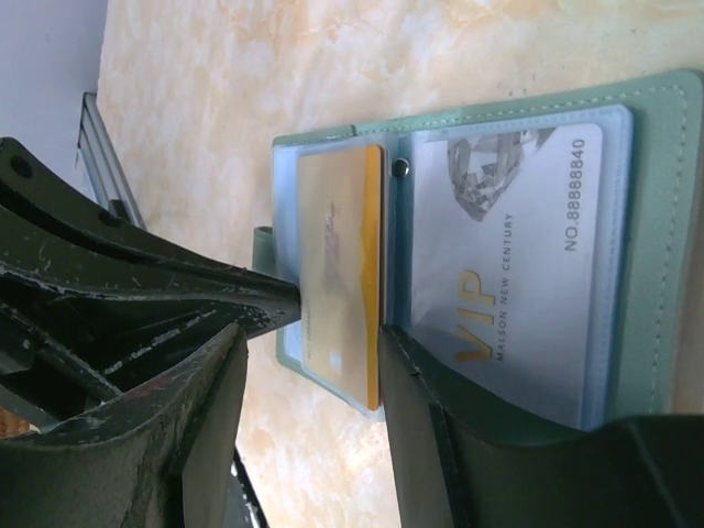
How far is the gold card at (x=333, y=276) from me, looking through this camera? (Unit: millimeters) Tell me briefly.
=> Maybe 171 mm.
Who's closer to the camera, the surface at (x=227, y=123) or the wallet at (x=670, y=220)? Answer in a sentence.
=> The wallet at (x=670, y=220) is closer to the camera.
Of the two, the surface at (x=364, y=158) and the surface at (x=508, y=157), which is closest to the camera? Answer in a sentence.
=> The surface at (x=508, y=157) is closer.
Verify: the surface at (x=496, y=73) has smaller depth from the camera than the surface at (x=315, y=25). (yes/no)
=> yes
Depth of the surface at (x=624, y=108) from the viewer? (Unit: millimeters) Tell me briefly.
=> 101 mm or so.
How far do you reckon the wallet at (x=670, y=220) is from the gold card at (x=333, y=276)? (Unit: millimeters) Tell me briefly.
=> approx 102 mm
